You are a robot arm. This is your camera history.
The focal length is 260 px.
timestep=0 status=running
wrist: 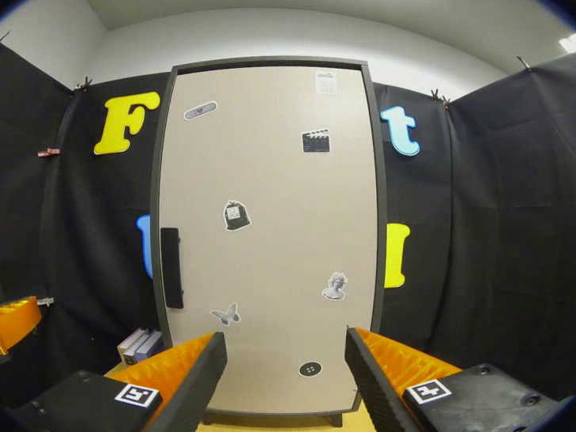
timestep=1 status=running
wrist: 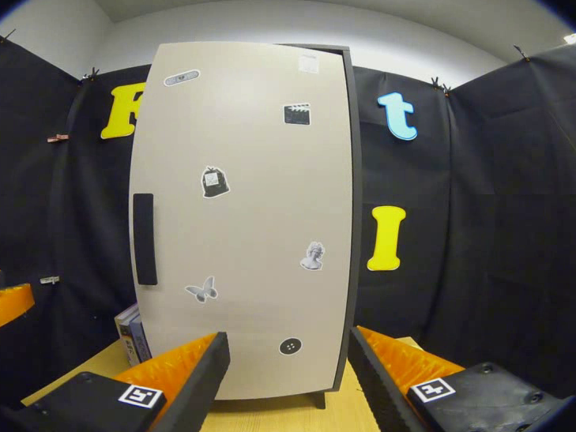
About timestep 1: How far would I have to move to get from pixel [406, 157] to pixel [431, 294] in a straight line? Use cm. I'd say 19.9 centimetres.
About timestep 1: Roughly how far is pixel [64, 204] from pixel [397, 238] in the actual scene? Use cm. About 42.6 centimetres.
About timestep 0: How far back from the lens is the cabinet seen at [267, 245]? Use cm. Looks like 38.6 centimetres.
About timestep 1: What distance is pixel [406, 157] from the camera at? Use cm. I'd say 27.1 centimetres.
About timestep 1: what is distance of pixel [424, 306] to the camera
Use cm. About 27.6 centimetres.
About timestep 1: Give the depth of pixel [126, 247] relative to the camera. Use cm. It's about 27.5 centimetres away.
